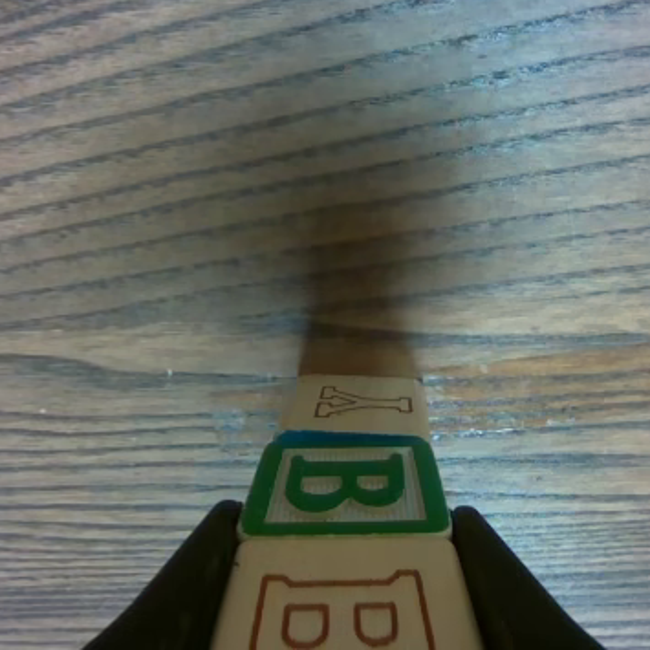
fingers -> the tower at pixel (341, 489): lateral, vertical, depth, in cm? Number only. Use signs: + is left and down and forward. 0.3, -0.9, 0.0
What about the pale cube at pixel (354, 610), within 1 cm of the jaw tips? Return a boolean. False
